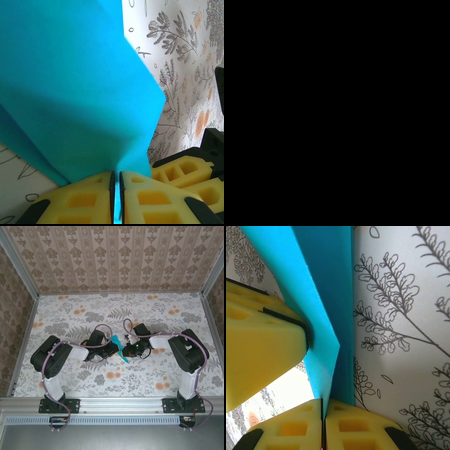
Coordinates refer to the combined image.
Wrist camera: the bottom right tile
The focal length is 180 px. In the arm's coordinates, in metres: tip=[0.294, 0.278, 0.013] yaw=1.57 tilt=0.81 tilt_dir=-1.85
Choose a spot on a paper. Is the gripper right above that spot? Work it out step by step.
Paper: pixel (324, 319)
Going straight down, the gripper lands at: (327, 405)
Gap right in the image: about 0.009 m
Gap up in the image: about 0.046 m
Image right, in the arm's axes = (cos(yaw), sin(yaw)) = (cos(1.57), sin(1.57)) = (0.001, 1.000)
Image up, in the arm's axes = (-sin(yaw), cos(yaw)) = (-1.000, 0.001)
Move = gap right * image right + gap up * image up = 0.009 * (0.001, 1.000) + 0.046 * (-1.000, 0.001) = (-0.046, 0.009) m
Goal = tip + move = (0.294, 0.278) + (-0.046, 0.009) = (0.248, 0.287) m
Length of the move = sqrt((-0.046)^2 + 0.009^2) = 0.047 m
Lined up (within 0.02 m)? 0.047 >= 0.02, so no
